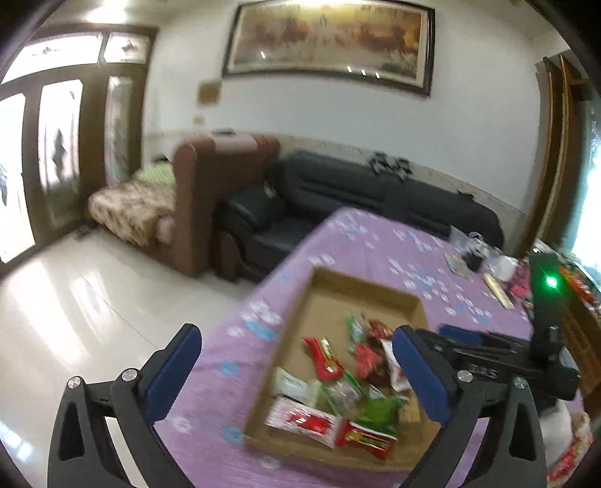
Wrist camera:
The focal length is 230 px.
The camera is separated from the surface at 192,232 by 127 cm.
The distance from the camera to the surface at 384,410 is 19 cm.
Ranking the surface at 251,135 and the surface at 455,363 by depth, the farther comes out as the surface at 251,135.
Relative to the camera, the surface at 283,213 sits at a depth of 160 cm.
